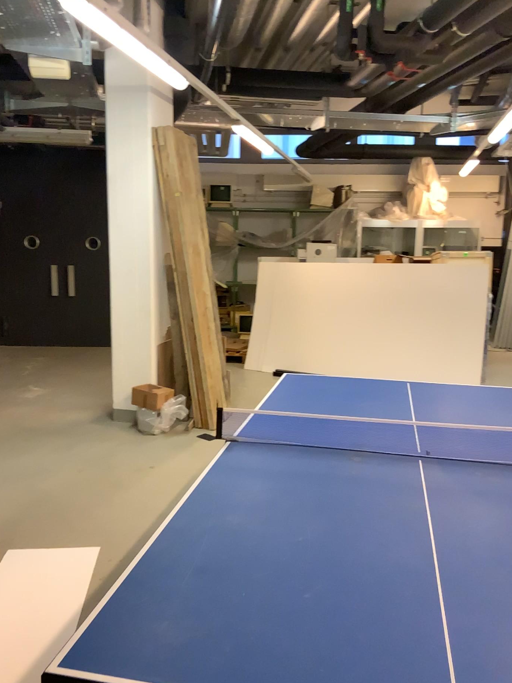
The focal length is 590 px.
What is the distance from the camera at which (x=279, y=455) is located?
88.8 inches

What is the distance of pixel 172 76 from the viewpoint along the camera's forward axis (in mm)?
4077

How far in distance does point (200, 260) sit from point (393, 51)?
6.88 feet

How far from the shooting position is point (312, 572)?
4.78 feet

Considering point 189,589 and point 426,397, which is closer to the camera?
point 189,589

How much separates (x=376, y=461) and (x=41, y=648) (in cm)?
144

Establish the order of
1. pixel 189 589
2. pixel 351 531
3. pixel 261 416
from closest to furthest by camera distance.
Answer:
pixel 189 589, pixel 351 531, pixel 261 416

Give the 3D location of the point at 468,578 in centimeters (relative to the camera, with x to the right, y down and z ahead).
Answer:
(51, 57, 145)

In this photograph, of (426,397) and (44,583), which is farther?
(426,397)

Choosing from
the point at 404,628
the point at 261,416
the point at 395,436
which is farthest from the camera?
the point at 261,416

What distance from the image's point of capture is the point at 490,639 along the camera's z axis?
4.05ft

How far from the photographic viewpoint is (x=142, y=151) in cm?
480

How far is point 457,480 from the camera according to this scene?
2021 mm

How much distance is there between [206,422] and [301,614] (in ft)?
12.1

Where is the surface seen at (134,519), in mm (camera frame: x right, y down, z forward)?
(-691, 1008, 3375)

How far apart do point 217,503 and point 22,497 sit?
7.21 feet

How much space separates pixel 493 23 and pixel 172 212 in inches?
104

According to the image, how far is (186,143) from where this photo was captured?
16.1 feet

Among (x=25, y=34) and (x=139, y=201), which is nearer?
(x=25, y=34)

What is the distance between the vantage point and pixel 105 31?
10.3ft

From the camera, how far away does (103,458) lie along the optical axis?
4307mm

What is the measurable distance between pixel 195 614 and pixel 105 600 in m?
0.23

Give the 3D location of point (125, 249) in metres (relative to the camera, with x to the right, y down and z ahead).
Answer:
(-1.08, -0.76, 4.89)
